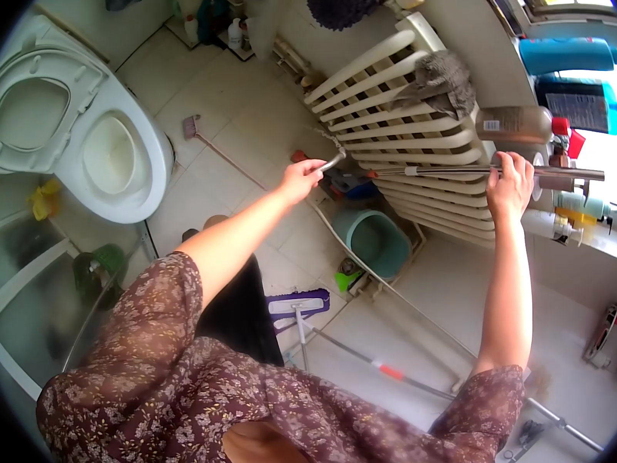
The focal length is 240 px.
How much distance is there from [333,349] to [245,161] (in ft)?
3.098

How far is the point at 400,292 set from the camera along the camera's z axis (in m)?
1.368

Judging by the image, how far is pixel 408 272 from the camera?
1347 millimetres

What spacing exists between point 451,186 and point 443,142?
196 millimetres

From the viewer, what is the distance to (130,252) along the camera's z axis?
2.590ft

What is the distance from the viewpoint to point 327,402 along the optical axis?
0.209 m

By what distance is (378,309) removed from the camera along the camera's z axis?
3.711 feet

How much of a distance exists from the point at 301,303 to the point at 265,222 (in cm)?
100.9

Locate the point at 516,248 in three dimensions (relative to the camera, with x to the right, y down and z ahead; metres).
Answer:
(0.277, 0.028, 0.227)

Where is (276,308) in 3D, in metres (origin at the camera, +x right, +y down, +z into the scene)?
(-0.178, 0.421, 1.245)

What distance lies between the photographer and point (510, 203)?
254 millimetres

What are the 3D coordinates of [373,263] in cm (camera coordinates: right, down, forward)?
(45.7, 22.6, 162.7)

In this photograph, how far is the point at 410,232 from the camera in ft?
4.379

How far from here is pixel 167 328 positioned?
177 mm

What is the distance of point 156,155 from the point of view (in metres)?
0.567

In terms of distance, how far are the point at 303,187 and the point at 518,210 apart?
0.362 m

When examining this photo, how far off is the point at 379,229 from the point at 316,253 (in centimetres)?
35.9

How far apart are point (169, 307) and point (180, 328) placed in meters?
0.023
